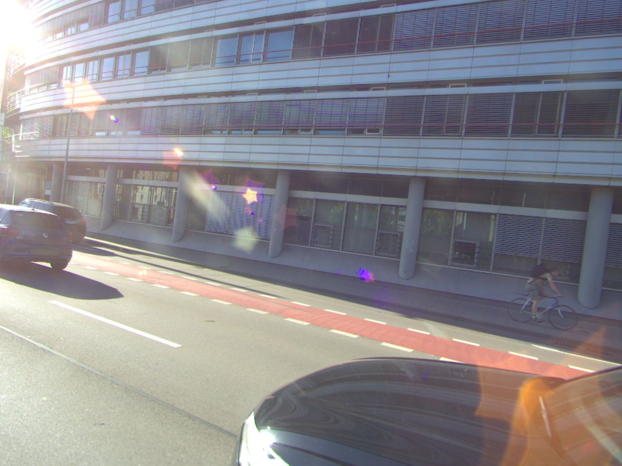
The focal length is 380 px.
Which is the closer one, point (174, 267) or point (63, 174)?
point (174, 267)

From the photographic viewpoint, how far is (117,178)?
904 inches

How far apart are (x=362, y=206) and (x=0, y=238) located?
13.0 metres

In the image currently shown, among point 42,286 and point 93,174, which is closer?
point 42,286

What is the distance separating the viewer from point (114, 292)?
7815 millimetres

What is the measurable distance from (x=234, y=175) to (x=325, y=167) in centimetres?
557

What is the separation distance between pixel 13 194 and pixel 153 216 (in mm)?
23668

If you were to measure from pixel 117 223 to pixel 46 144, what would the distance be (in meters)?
8.36

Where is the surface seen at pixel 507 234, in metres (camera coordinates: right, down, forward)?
(7.37, 0.06, 14.82)

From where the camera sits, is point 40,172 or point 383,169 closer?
point 383,169

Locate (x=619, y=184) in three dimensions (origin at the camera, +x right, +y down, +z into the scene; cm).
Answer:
(984, -148, 1285)

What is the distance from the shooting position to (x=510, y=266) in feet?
48.8

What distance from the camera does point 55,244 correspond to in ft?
29.5

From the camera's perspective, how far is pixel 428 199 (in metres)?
16.1

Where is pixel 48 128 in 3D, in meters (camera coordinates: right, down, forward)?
(-17.82, -6.83, 25.31)

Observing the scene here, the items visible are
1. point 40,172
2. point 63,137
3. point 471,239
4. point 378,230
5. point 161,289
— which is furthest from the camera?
point 40,172

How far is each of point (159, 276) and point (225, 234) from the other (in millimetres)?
8342

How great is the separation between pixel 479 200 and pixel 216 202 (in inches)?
484

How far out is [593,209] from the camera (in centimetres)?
1345

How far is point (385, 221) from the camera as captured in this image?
1685cm

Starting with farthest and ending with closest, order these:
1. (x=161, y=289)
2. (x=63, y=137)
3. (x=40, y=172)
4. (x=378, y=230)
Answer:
(x=40, y=172), (x=63, y=137), (x=378, y=230), (x=161, y=289)

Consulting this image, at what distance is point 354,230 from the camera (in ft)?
56.3

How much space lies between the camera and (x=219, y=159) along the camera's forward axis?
18502mm
